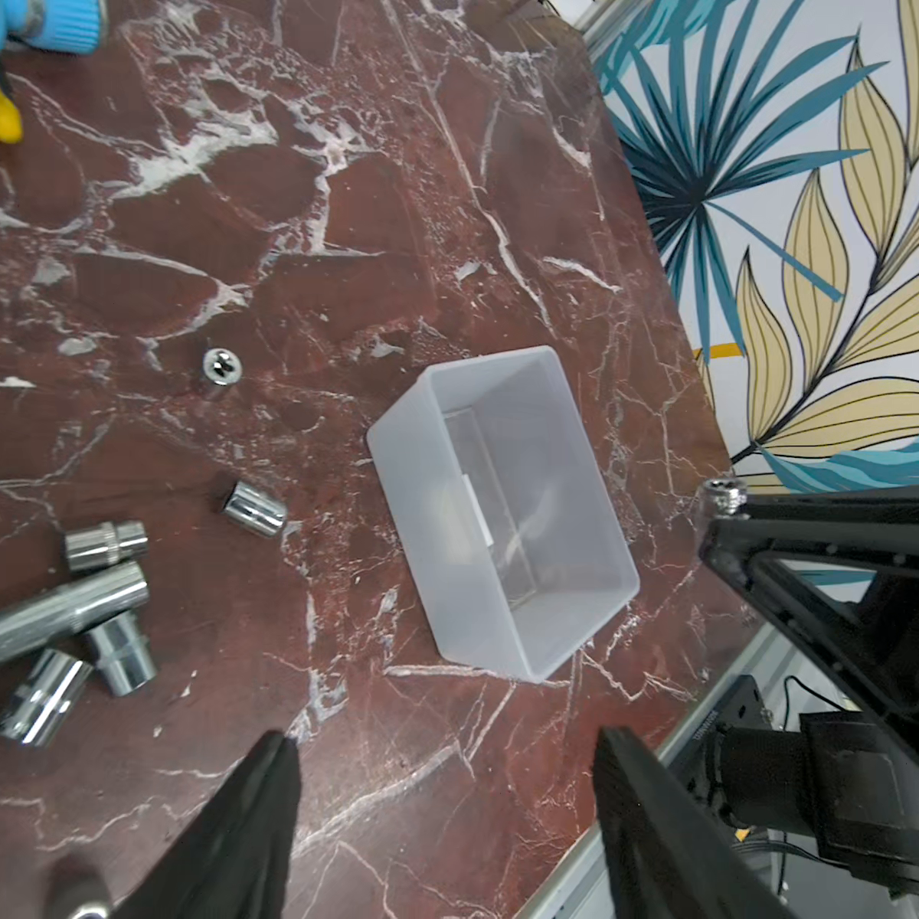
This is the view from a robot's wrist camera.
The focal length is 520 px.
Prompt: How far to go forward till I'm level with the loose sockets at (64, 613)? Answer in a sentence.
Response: Along the tool axis, the loose sockets at (64, 613) sits beyond the tool tip by 7.4 centimeters.

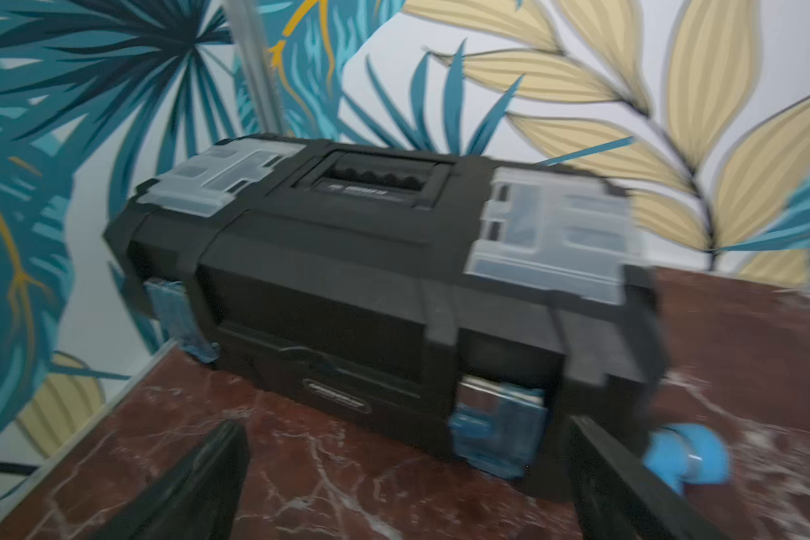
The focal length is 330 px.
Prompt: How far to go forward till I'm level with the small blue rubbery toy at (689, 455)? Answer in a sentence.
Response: Along the tool axis, the small blue rubbery toy at (689, 455) sits beyond the tool tip by 8.7 centimeters.

